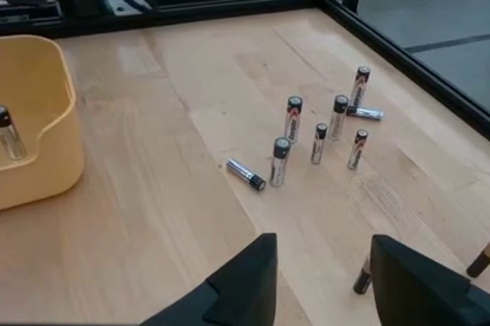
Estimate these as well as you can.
**Question:** Is the silver battery at 281,148 sitting left or right of the fingertips? Answer in JSON.
**Answer:** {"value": "left"}

**Question:** Where does the yellow tray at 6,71 sit relative to the end effector, in its frame, along all three axes? [inches] Roughly is fine. Answer in JSON. Use signs: + is left and down and forward.
**Answer:** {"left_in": 11, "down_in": -1, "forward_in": 10}

**Question:** How far ahead, along the approach direction, is the silver battery at 281,148 from the gripper fingers? [inches] Roughly is fine. Answer in JSON.
**Answer:** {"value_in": 8}

